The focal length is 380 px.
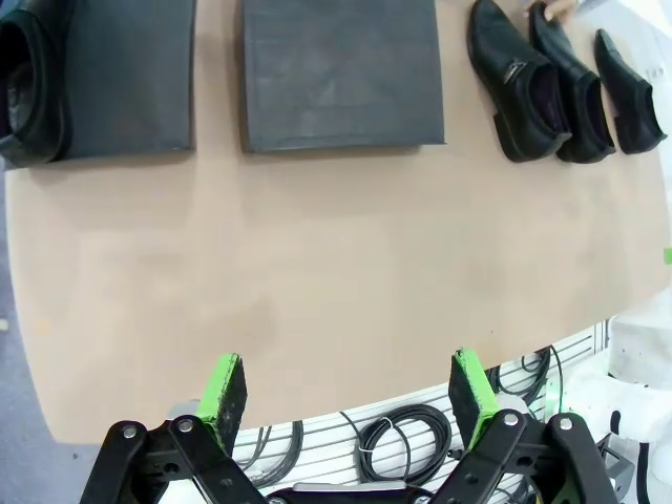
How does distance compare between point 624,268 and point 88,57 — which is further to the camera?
point 624,268

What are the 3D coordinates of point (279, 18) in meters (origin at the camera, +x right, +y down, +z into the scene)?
(-0.055, -0.234, 0.323)

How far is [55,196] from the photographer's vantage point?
349 mm

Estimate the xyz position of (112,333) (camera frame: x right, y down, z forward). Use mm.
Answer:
(-248, 88, 367)

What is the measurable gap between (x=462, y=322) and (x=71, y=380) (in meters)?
0.49

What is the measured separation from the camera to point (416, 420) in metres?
0.61

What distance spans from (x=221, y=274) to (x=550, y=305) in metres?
0.47

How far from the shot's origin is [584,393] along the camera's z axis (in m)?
0.65

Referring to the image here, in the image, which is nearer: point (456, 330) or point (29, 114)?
point (29, 114)

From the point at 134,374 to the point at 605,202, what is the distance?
767 millimetres

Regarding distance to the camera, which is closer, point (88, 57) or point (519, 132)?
point (88, 57)

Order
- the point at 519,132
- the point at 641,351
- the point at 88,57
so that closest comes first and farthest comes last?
the point at 88,57
the point at 519,132
the point at 641,351

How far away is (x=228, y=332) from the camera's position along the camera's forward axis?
15.75 inches

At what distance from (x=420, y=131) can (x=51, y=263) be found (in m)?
0.44

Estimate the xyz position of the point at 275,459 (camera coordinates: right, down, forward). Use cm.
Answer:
(-9.7, 33.2, 55.0)

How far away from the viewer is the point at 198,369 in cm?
39.1

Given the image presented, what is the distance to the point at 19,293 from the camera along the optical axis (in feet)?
1.10

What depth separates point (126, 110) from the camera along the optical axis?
30.5cm

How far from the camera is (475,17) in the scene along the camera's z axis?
0.46m

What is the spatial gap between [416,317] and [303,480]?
1.167 feet

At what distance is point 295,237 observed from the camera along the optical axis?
41.9 cm

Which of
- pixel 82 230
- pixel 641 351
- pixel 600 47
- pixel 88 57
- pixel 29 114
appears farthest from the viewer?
pixel 641 351

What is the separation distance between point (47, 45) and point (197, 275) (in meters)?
0.28
